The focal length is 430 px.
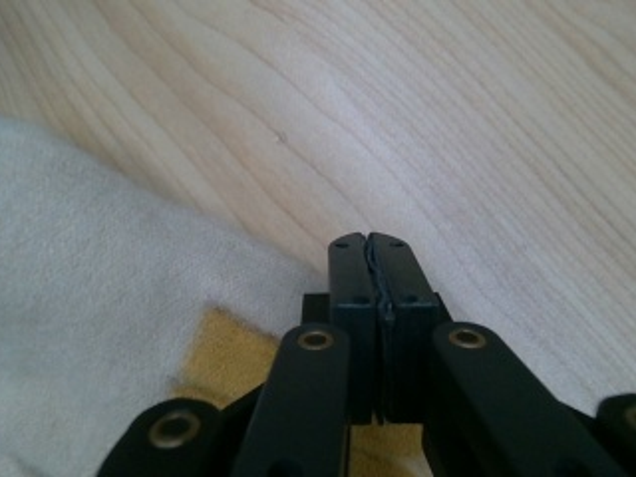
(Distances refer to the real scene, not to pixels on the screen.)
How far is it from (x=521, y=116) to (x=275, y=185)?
79 mm

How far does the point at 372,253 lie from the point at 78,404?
7.5 cm

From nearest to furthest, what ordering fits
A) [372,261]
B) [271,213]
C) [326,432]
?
[326,432]
[372,261]
[271,213]

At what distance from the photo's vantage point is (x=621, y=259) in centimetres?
11.8

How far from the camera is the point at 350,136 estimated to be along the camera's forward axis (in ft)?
0.432

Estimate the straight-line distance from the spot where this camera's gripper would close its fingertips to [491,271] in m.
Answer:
0.037

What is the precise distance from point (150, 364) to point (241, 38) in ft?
0.351

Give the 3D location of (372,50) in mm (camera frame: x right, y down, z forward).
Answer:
(18, -62, 141)

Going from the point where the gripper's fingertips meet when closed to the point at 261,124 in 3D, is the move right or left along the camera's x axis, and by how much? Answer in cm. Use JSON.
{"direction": "left", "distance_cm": 2.9}

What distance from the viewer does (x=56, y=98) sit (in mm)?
138

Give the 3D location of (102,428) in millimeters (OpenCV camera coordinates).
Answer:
(-44, 39, 89)

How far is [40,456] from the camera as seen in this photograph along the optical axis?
0.106 meters

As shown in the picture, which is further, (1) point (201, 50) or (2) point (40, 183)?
(1) point (201, 50)

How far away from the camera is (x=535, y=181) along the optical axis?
126 mm

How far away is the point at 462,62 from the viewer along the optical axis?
139mm

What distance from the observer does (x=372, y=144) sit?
13.1 centimetres

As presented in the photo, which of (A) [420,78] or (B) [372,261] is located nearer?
(B) [372,261]

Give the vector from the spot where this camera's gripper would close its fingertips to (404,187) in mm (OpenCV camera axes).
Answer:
(14, -21, 14)

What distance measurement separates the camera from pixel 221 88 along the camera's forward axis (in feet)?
0.452

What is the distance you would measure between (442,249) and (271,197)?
0.051 metres

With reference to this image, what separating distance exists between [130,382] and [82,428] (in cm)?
1.8

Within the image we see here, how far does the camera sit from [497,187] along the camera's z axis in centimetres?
12.6

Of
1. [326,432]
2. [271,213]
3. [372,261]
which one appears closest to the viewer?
[326,432]

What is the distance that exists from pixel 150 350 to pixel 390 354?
5.4 cm

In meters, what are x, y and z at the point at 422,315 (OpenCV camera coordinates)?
(0.018, 0.013, 0.072)

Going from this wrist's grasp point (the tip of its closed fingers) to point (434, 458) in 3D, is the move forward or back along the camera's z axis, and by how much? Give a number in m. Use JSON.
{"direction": "back", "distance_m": 0.041}
